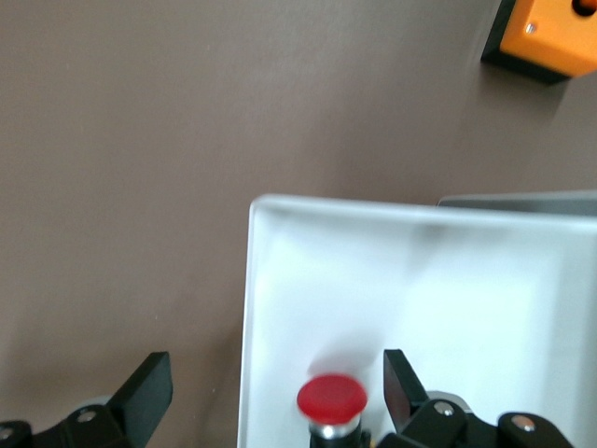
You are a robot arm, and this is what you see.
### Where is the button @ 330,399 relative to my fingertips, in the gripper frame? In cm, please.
It's 2.7 centimetres right, 3.8 centimetres down and 2.7 centimetres forward.

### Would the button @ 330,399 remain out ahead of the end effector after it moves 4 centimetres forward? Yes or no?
no

